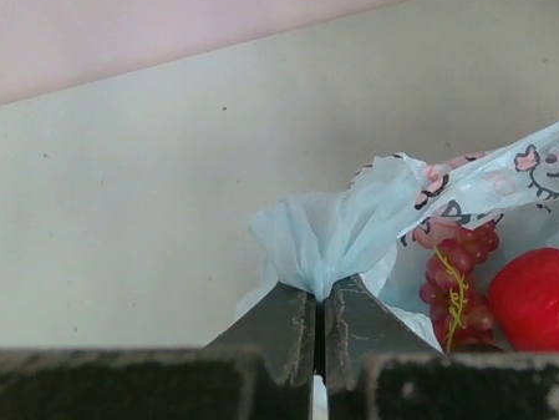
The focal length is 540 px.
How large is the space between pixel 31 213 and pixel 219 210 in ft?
0.67

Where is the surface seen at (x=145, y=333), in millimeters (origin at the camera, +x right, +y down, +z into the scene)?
(-114, 105, 476)

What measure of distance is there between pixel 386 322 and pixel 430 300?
0.33 meters

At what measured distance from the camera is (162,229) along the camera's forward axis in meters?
0.54

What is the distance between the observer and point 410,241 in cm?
46.5

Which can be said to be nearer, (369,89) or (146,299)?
(146,299)

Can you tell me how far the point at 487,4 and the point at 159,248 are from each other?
48.6cm

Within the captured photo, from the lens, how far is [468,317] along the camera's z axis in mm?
372

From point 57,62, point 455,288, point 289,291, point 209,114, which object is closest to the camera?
point 289,291

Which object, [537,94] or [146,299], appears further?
[537,94]

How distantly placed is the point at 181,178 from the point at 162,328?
0.538ft

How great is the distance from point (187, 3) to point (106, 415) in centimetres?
65.8

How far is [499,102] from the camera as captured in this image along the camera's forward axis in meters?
0.54

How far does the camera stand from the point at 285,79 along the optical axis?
626mm

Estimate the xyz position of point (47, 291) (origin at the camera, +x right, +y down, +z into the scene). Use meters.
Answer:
(-0.214, 0.075, 0.523)

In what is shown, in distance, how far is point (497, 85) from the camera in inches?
21.92

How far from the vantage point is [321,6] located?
2.169ft

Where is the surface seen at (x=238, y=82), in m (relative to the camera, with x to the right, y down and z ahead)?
(-0.047, -0.151, 0.638)

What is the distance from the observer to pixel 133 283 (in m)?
0.51

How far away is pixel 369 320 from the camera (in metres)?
0.09

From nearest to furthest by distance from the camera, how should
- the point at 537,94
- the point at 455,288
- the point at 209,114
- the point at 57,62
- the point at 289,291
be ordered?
1. the point at 289,291
2. the point at 455,288
3. the point at 537,94
4. the point at 209,114
5. the point at 57,62

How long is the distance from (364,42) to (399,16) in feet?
0.21

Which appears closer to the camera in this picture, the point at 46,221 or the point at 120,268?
the point at 120,268
